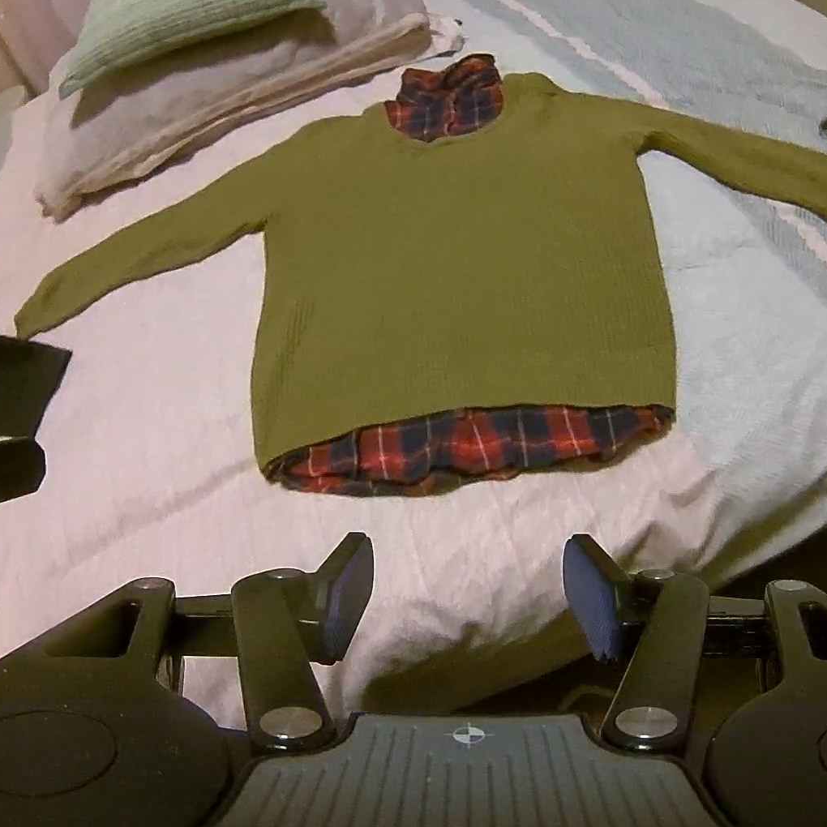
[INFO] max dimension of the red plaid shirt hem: 0.358 meters
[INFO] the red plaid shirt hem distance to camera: 0.506 meters
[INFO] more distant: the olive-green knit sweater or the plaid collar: The plaid collar
